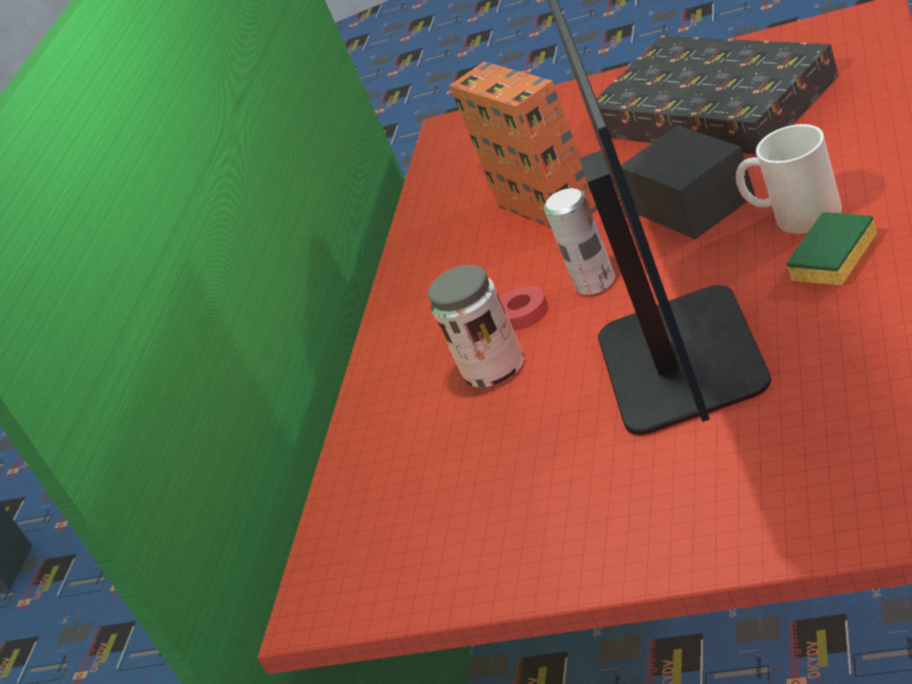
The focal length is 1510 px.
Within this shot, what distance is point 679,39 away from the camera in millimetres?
2262

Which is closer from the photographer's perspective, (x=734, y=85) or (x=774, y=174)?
(x=774, y=174)

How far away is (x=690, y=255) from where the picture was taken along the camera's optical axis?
1.91 m

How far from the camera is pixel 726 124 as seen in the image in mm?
2033

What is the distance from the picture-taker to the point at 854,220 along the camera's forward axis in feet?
5.87

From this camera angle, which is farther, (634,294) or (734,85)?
(734,85)

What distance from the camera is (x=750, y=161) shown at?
1.85 metres

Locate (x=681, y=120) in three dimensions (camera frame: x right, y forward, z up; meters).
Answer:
(0.312, 2.085, 0.306)

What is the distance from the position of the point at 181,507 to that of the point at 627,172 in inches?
28.72

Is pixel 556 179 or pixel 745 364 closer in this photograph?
pixel 745 364

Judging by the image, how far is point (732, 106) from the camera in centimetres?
204.8

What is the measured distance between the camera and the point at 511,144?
6.614 ft

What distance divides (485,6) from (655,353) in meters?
2.94

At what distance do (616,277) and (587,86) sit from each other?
612 mm

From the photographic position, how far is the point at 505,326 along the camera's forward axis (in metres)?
1.81

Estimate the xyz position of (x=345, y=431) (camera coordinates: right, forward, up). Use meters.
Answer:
(-0.137, 1.875, -0.112)

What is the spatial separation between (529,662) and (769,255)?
33.19 inches
